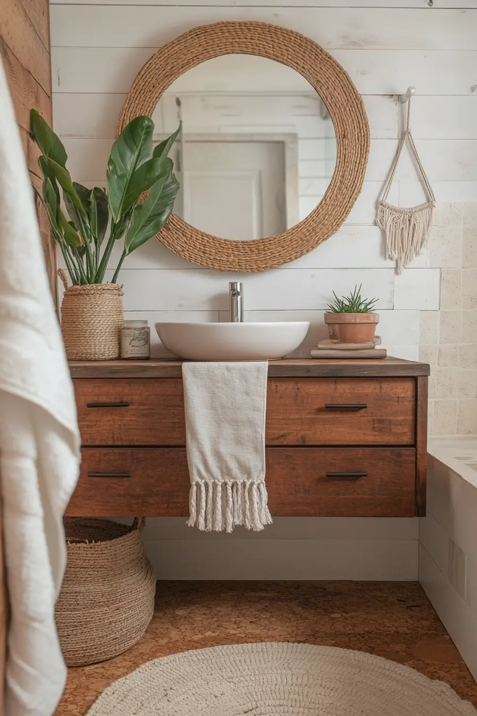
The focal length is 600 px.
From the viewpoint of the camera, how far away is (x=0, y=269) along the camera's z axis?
0.65m

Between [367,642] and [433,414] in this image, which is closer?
[367,642]

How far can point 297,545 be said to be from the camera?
6.70 feet

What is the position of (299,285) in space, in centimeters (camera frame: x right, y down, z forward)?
(21, -24, 200)

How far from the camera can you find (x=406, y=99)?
1.95 meters

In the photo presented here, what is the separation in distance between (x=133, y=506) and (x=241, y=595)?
1.94 feet

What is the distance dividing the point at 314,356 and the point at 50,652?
47.1 inches

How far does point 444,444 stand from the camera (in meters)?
1.93

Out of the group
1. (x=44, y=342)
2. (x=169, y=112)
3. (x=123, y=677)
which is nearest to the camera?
(x=44, y=342)

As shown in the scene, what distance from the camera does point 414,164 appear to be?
1.98 metres

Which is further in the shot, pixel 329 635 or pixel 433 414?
pixel 433 414

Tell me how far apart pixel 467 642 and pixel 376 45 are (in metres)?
1.78

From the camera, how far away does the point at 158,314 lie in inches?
79.1

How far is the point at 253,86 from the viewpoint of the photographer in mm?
1935

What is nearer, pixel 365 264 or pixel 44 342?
pixel 44 342

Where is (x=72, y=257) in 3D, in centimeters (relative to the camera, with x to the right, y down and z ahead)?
(-54, -33, 196)

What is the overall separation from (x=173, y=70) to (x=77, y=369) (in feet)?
3.38

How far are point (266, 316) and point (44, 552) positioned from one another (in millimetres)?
1399

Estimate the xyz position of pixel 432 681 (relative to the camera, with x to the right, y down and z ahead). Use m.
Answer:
(0.46, 0.76, 1.41)

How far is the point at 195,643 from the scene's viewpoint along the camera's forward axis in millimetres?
1614

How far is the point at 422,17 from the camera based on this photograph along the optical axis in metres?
1.95

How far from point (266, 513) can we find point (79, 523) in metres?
0.65

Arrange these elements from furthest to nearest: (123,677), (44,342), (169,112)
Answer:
(169,112) → (123,677) → (44,342)
